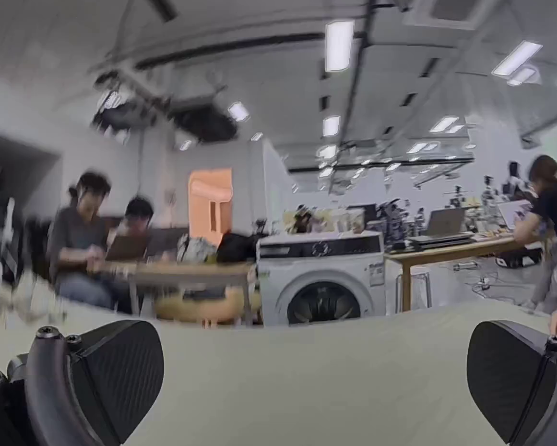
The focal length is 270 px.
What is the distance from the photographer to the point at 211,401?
0.447 meters

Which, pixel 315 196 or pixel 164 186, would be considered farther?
pixel 315 196

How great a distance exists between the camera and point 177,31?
4.492 m

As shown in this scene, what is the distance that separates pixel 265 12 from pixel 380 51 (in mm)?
3069

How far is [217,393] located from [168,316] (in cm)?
113.2

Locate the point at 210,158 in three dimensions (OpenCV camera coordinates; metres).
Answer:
(-1.655, -1.510, 6.302)

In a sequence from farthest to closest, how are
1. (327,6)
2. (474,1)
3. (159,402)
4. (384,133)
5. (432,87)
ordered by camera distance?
(384,133), (432,87), (327,6), (474,1), (159,402)

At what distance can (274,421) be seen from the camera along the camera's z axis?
15.11 inches

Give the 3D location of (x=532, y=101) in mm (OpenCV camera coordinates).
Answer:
(6508, -2993, 4398)

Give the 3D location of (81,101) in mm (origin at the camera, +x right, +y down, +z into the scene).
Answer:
(-4532, -2505, 4738)

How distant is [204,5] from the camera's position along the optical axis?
12.642 ft

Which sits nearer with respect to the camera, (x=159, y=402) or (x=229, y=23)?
(x=159, y=402)

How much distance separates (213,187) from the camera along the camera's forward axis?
643.4 centimetres

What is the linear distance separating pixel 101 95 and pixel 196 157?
2.726 m

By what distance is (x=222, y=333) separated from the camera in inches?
33.10

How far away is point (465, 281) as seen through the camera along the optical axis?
9.359 ft

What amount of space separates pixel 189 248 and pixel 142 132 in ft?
18.483

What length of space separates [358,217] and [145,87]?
14.326 feet

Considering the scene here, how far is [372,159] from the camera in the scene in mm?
7994

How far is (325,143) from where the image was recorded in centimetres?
800.9

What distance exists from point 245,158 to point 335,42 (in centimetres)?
360.1

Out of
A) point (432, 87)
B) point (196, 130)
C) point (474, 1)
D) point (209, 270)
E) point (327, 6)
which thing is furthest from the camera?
point (432, 87)

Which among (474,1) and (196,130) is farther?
(196,130)
